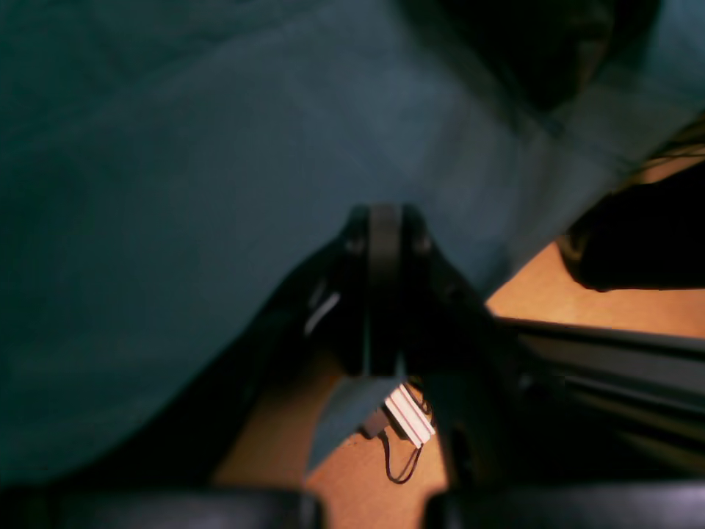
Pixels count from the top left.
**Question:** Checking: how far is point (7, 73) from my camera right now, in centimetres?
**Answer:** Looks like 16.9 centimetres.

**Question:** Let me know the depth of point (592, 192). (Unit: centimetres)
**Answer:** Close to 24.5 centimetres.

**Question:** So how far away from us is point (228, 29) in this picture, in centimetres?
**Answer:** Close to 19.1 centimetres.

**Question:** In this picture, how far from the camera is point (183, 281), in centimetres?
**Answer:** Approximately 18.3 centimetres.

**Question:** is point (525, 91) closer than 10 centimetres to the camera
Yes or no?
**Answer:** no

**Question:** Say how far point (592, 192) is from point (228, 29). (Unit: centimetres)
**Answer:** I'd say 22.7 centimetres.

